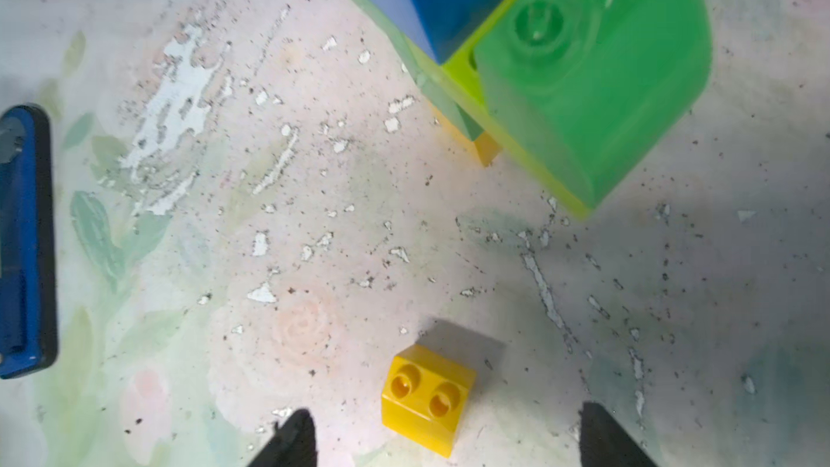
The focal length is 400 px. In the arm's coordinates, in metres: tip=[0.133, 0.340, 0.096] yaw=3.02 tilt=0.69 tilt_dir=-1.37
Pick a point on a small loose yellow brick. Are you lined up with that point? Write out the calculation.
Small loose yellow brick: at (429, 398)
Where the gripper would land if lowered vertically: (488, 357)
Error right in the image ≈ -0.018 m
Error up in the image ≈ -0.009 m
Image right, in the arm's axes = (cos(yaw), sin(yaw)) = (cos(3.02), sin(3.02)) = (-0.993, 0.121)
Image up, in the arm's axes = (-sin(yaw), cos(yaw)) = (-0.121, -0.993)
Move = error right × image right + error up × image up = -0.018 × (-0.993, 0.121) + (-0.009) × (-0.121, -0.993) = (0.019, 0.007) m
Goal = tip + move = (0.133, 0.340) + (0.019, 0.007) = (0.152, 0.347) m
Distance to move = √(0.019² + 0.007²) = 0.02025 m
Lined up (within 0.02 m)? 0.02025 ≥ 0.02, so no
